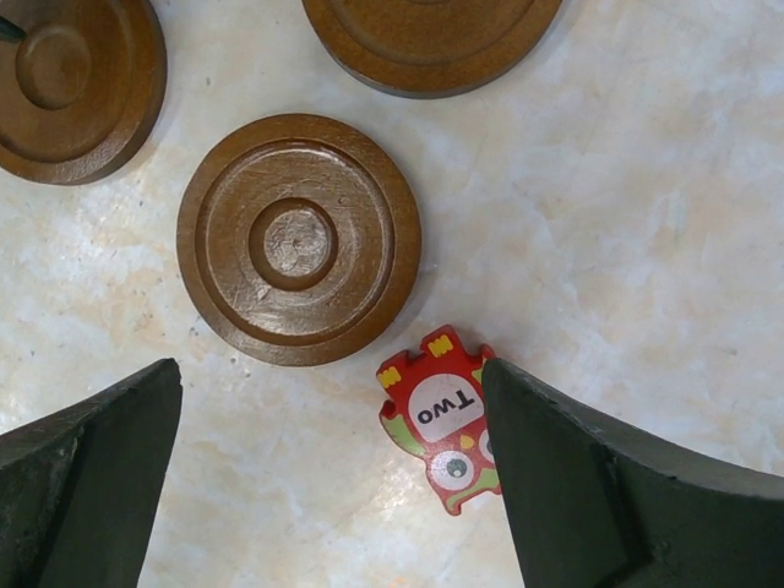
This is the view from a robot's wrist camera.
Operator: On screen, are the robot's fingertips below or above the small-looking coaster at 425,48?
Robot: below
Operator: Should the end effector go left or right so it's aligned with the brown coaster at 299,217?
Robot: left
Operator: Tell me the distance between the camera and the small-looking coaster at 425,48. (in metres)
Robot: 0.212 m
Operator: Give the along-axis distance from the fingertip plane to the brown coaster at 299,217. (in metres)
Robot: 0.097 m
